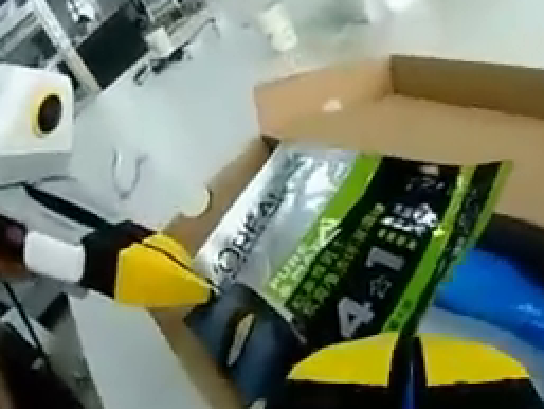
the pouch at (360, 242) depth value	17.4 centimetres.
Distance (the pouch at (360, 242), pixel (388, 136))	16.7 centimetres.
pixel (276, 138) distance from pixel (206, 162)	28.4 centimetres.
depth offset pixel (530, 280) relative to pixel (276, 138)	-17.3 centimetres.
